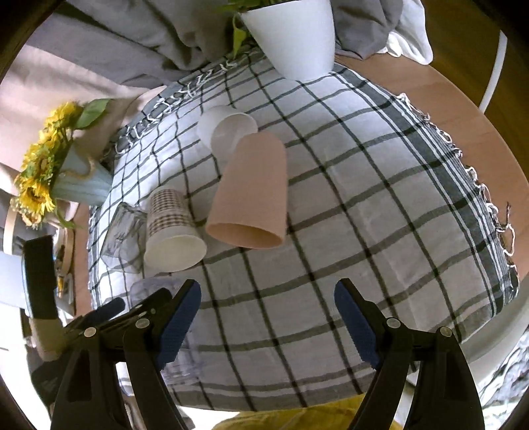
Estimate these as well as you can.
Query: If pixel rows were numbered from the bottom of the photo upward, which of the white cup seen at <223, 126> or the tan cup seen at <248, 209> would sit on a lower-numbered row?
Result: the tan cup
Query: To slip past the houndstooth paper cup seen at <175, 247> without contact, should the gripper travel along the left or right part of the frame?
Result: right
Query: Which way should the wrist camera pan, right or left, to bring the houndstooth paper cup seen at <175, 247> to the middle of the image?
Result: left
